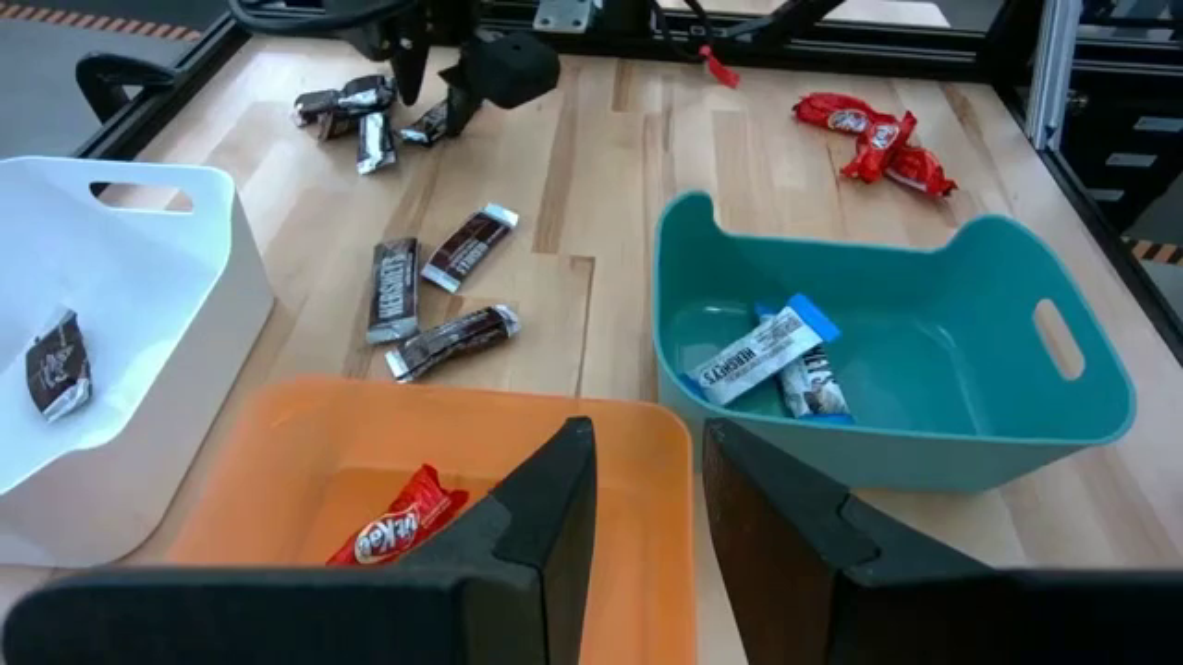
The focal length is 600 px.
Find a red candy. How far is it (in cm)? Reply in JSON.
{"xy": [914, 169], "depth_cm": 45.3}
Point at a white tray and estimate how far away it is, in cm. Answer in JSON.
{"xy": [158, 276], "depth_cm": 36.6}
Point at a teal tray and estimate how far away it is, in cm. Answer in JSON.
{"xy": [971, 412], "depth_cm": 32.8}
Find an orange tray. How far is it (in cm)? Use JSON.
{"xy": [335, 436], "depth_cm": 28.4}
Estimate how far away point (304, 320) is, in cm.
35.9
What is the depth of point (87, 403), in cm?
31.5
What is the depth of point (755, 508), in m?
0.08
